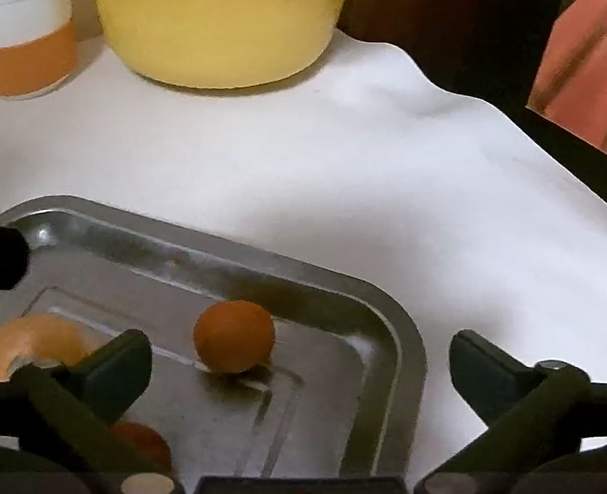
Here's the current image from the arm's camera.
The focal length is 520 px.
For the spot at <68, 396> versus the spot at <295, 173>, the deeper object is the spot at <295, 173>.
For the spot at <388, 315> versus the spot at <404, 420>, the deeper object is the spot at <388, 315>.
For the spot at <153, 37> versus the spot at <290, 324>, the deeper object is the spot at <153, 37>.
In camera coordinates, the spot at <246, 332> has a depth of 18.4cm.
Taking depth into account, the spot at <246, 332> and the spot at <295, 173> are 13.2cm apart.
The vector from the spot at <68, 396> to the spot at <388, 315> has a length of 14.7cm.
